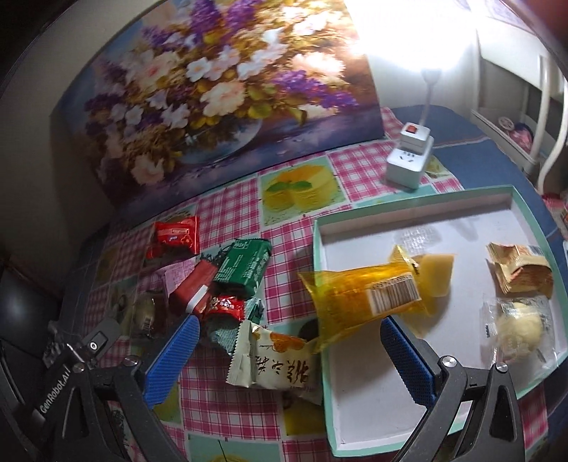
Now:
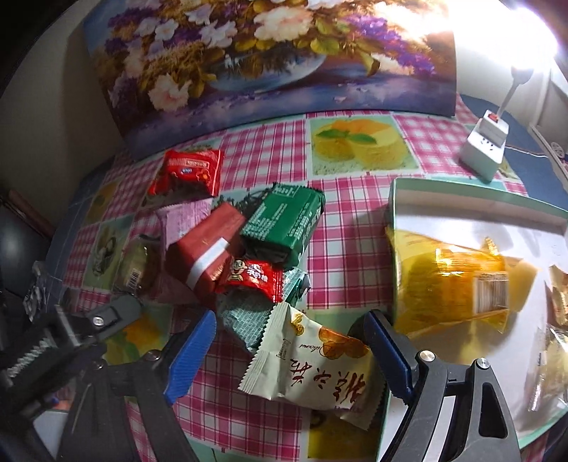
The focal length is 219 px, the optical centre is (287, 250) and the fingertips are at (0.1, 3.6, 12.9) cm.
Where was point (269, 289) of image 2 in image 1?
[236, 312]
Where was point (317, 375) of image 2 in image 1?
[273, 365]
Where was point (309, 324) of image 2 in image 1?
[263, 331]
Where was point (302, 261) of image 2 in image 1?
[259, 291]
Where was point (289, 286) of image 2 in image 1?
[249, 309]
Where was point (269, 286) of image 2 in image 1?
[235, 311]
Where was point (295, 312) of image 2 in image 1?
[255, 325]
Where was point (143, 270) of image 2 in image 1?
[153, 316]
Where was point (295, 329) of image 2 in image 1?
[255, 336]
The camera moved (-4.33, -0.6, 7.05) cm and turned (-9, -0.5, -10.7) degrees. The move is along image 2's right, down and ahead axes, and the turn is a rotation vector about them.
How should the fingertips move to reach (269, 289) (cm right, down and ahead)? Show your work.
In image 1: (236, 312)
Lens distortion: too large to triangulate
Depth ≈ 13.2 cm
Right of the camera = (x − centre x) × depth / focal length = (269 − 287) × 13.2 / 219 = -1.1 cm
Down from the camera = (y − centre y) × depth / focal length = (289 − 250) × 13.2 / 219 = 2.4 cm
From the fingertips = (right, down, depth) − fingertips = (-1.1, 2.4, 13.2) − (0.1, 3.6, 12.9) = (-1.2, -1.2, 0.3) cm
Between the fingers? maybe
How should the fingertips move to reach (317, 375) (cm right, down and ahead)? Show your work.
In image 1: (273, 365)
Lens distortion: too large to triangulate
Depth ≈ 11.2 cm
Right of the camera ≈ 1.7 cm
Down from the camera ≈ 7.4 cm
From the fingertips = (right, down, depth) − fingertips = (1.7, 7.4, 11.2) − (0.1, 3.6, 12.9) = (1.6, 3.8, -1.7) cm
Between the fingers? no
